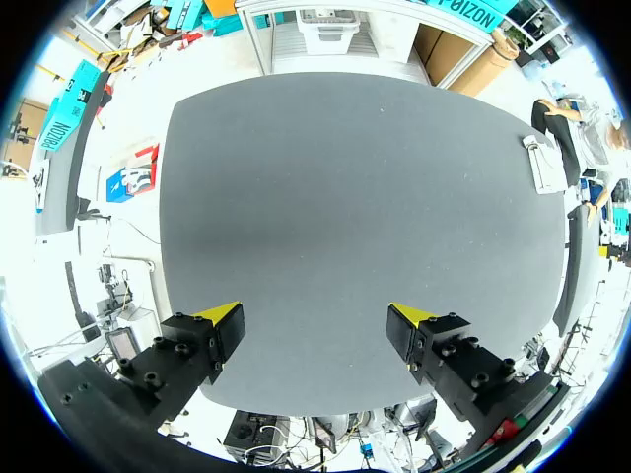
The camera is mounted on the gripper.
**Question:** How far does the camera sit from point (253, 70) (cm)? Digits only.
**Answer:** 92.3

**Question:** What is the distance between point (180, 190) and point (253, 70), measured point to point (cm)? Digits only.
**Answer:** 110.2

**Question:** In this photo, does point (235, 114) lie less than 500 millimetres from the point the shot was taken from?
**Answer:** Yes.

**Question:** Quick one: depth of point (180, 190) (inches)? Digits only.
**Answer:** 12.1

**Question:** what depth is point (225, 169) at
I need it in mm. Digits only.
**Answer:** 307

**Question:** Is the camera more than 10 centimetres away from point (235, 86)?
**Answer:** Yes.

